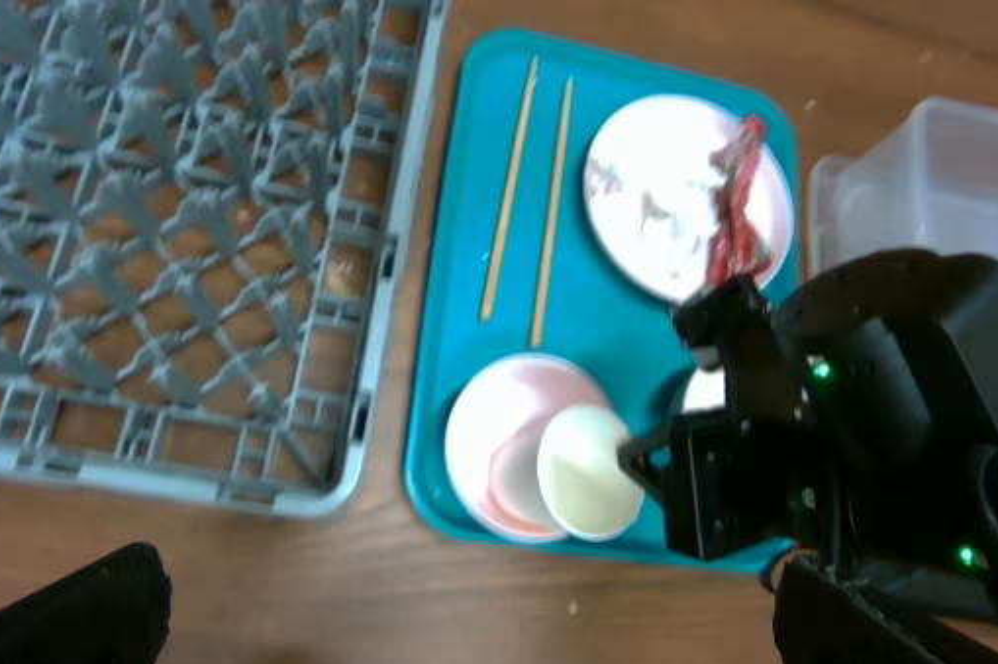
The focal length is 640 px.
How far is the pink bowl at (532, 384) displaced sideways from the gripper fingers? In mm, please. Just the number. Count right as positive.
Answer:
39
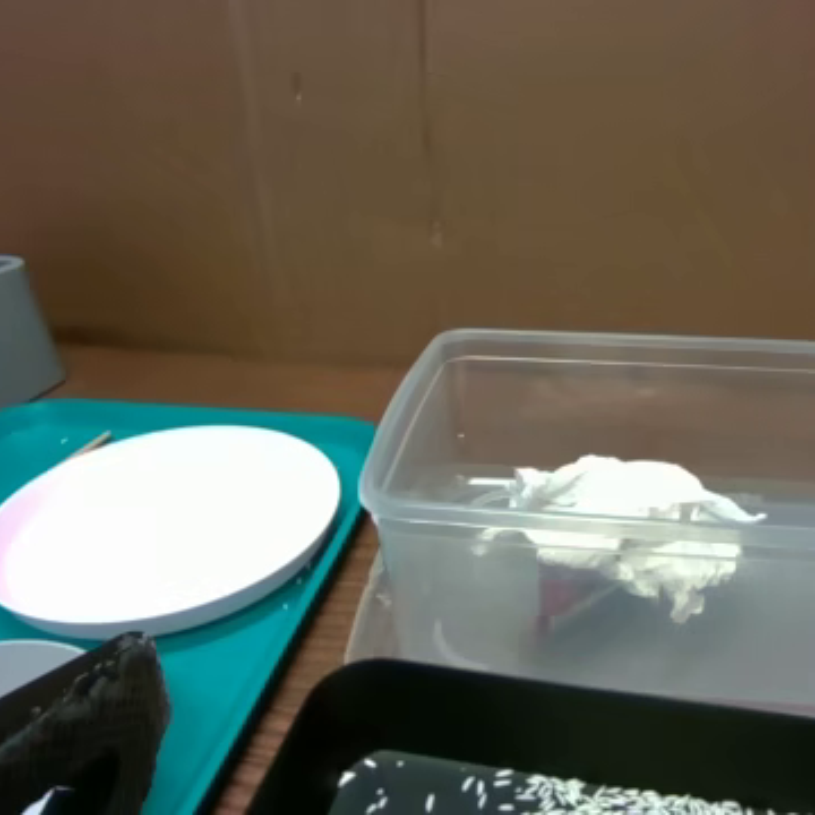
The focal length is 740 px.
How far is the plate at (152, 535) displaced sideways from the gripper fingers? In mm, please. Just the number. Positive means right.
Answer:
-203
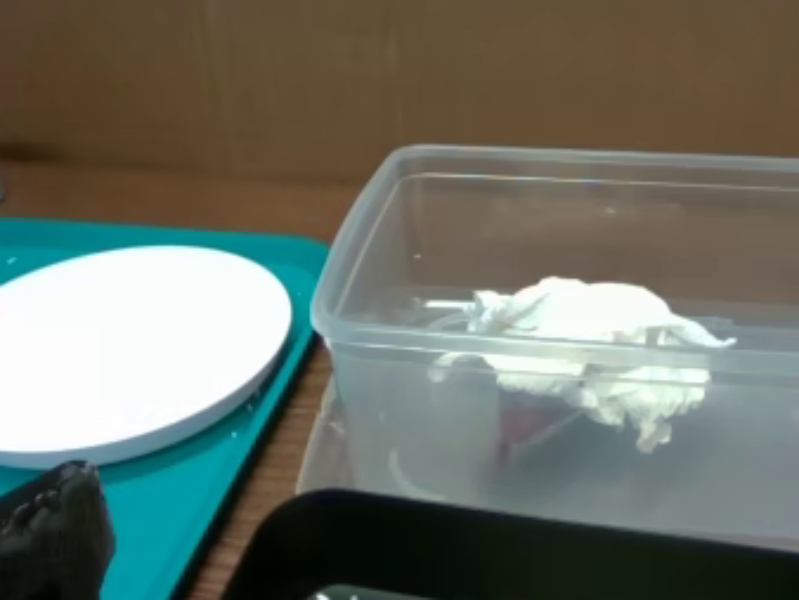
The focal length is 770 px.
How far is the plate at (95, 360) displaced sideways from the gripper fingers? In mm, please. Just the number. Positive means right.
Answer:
-203
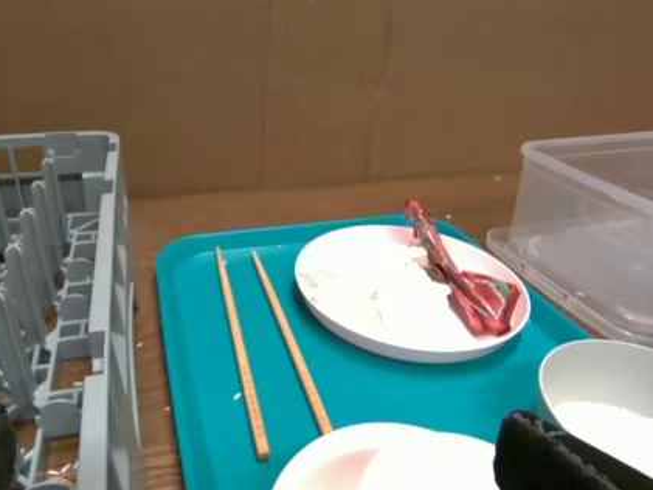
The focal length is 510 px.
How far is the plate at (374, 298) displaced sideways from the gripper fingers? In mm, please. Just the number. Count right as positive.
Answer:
96
